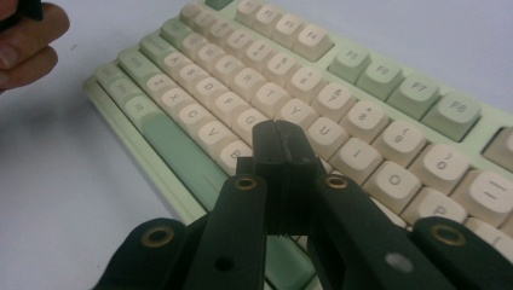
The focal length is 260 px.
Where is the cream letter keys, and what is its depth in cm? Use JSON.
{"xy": [266, 98], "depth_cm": 14.2}
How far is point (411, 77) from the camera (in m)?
0.125
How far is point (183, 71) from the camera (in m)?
0.164
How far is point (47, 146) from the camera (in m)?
0.185
